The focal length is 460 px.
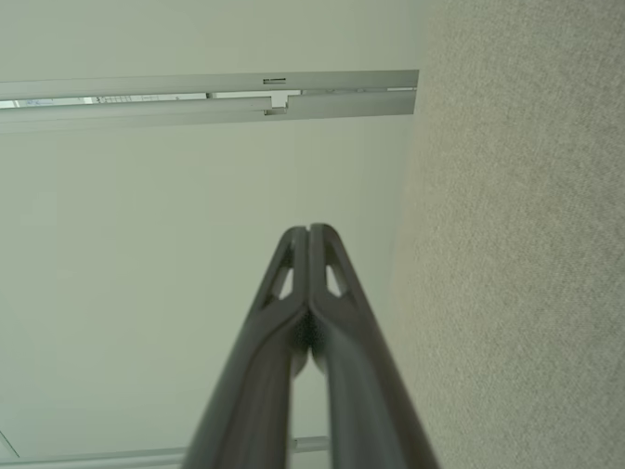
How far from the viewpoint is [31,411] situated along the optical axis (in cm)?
90.6

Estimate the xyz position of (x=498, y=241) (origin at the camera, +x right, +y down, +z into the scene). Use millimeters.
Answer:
(95, 4, 240)

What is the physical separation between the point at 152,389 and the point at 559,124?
0.886 m

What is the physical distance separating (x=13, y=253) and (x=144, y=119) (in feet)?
1.028

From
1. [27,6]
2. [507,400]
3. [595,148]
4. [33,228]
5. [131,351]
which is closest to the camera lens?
[595,148]

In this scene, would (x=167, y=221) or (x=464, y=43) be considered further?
(x=167, y=221)

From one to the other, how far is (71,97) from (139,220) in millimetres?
199

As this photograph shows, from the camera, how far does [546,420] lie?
0.704 feet

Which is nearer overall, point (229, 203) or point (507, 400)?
point (507, 400)

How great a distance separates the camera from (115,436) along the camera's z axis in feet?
3.194

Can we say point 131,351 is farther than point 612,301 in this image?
Yes

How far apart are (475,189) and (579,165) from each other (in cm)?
8.4

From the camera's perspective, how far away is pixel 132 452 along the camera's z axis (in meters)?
1.012

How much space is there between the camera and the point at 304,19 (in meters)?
0.555

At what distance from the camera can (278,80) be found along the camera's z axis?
1.964 feet

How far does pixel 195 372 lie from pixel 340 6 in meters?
0.687

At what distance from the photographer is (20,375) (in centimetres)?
84.1

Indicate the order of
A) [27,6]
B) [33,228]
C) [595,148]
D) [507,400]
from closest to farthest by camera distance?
[595,148], [507,400], [27,6], [33,228]

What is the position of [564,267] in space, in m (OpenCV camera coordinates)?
(0.103, 0.014, 0.193)

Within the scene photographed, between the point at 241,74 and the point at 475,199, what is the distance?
40.7 cm

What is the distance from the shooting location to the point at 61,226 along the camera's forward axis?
2.170ft

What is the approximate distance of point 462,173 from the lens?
0.899ft

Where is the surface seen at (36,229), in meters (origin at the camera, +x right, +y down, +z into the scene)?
(-0.408, -0.006, 0.661)
